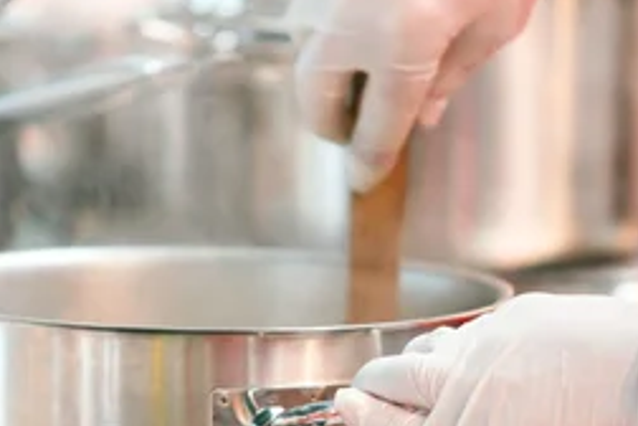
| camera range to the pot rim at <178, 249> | 2.00 m |
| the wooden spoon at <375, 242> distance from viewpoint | 1.95 m |
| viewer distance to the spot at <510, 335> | 1.73 m |
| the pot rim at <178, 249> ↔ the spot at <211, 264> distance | 0.02 m |
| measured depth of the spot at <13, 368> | 1.81 m |
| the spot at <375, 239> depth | 1.95 m |
